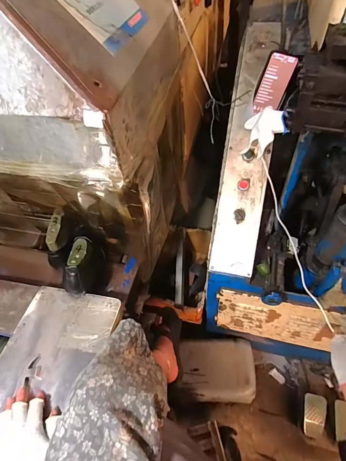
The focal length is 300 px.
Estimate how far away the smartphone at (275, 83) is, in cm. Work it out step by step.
Opposite edges: (281, 52), (255, 114)
Real size across the view ≈ 16.9 cm
Size in pixels = √((281 - 255)² + (114 - 52)²) = 67 px
Depth = focal length · real size / size in pixels = 300 · 16.9 / 67 = 75.7 cm
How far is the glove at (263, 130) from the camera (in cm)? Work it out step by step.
Opposite edges: (239, 154), (283, 111)
Real size across the view ≈ 13.9 cm
Size in pixels = √((283 - 239)² + (154 - 111)²) = 62 px
Depth = focal length · real size / size in pixels = 300 · 13.9 / 62 = 67.3 cm
